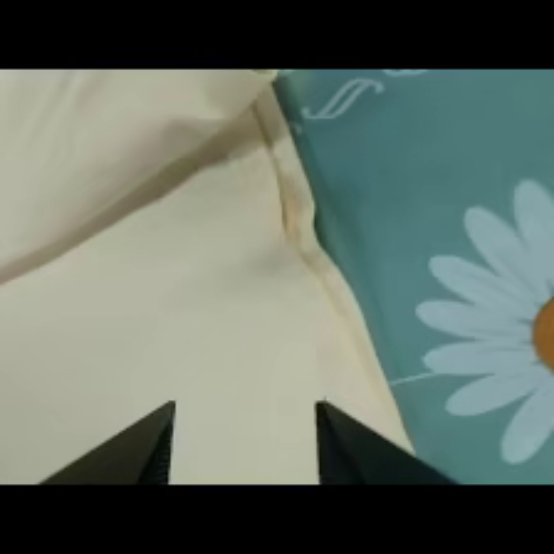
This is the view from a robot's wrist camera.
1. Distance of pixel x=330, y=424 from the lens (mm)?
~174 mm
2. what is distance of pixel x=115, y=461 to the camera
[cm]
~14.1 cm
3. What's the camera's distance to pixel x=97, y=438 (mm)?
~298 mm
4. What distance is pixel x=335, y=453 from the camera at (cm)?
~17.0 cm
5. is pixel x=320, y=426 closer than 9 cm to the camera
no
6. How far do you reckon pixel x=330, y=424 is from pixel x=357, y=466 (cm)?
~2.6 cm
